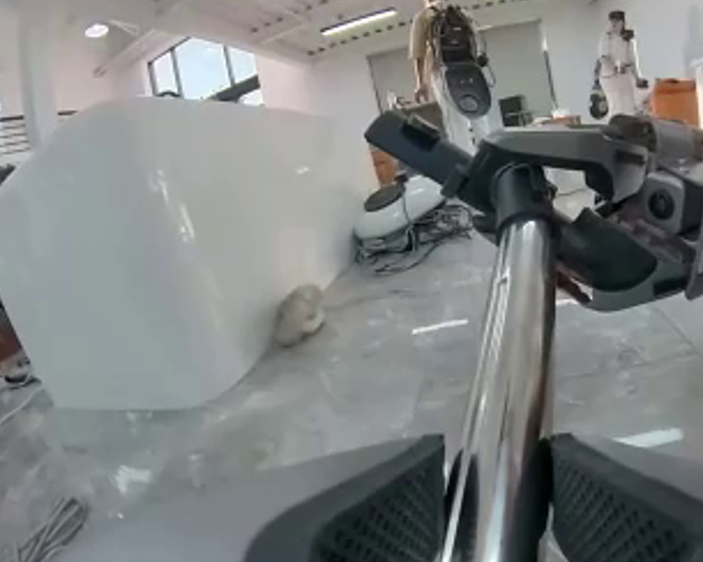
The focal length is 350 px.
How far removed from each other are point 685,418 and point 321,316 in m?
0.773

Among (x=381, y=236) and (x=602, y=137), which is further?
(x=381, y=236)

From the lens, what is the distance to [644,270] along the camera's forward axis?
0.151 meters

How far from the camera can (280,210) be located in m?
0.985

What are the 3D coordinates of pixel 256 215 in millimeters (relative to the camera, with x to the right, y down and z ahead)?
(-233, -157, 892)

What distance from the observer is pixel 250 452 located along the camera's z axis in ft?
1.701

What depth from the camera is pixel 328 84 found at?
5.829 metres

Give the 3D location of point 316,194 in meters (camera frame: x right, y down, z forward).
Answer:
(-0.121, -0.284, 1.194)

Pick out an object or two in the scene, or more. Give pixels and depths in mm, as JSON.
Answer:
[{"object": "tube", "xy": [508, 434], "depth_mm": 96}]

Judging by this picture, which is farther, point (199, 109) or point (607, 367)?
point (199, 109)

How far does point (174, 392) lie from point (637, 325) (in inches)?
34.09

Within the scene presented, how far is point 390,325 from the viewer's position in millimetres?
751

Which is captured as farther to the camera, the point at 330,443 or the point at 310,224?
the point at 310,224

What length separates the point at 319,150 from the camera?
1.242 m

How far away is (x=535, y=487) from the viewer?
0.286ft

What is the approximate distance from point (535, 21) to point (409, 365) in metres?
6.060

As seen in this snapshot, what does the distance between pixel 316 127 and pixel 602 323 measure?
113.4 centimetres

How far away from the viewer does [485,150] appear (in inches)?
7.85
